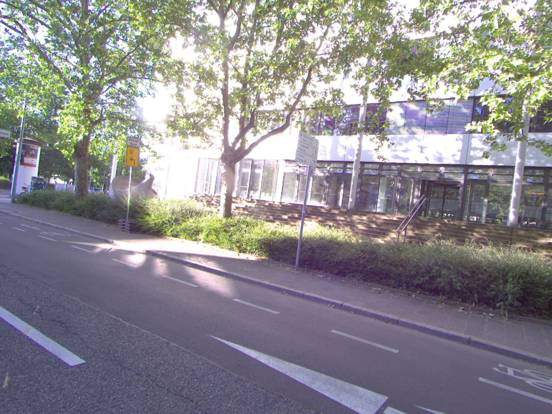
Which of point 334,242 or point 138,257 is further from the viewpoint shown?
point 334,242

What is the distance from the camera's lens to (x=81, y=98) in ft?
44.2

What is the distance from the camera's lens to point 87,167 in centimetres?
1799

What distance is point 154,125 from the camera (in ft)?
63.6

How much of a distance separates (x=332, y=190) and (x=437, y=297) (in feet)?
83.9

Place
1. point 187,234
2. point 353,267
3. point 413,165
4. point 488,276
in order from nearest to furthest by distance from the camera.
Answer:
1. point 488,276
2. point 353,267
3. point 187,234
4. point 413,165

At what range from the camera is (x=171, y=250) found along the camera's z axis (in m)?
10.4

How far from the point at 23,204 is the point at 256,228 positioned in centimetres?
1627

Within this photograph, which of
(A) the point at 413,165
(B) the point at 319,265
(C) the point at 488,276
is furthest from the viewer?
(A) the point at 413,165

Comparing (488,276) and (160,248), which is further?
(160,248)

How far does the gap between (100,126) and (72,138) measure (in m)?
1.79

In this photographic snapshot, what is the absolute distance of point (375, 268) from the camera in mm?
8229

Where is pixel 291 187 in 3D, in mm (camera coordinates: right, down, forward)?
(1253, -1440, 26521)

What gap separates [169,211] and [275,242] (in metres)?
5.04

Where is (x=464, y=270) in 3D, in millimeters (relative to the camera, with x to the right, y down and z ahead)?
(4196, 1353, 7273)

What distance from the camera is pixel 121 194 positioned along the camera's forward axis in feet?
52.4

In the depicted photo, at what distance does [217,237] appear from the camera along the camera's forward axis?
11.3 m

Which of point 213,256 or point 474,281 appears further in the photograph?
point 213,256

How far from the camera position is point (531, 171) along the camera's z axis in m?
20.3

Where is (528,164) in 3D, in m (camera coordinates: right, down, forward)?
(13.03, -2.11, 16.84)

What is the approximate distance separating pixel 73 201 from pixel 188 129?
8.72m

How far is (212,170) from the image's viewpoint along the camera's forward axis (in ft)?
101

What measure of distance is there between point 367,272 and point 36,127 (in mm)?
54895
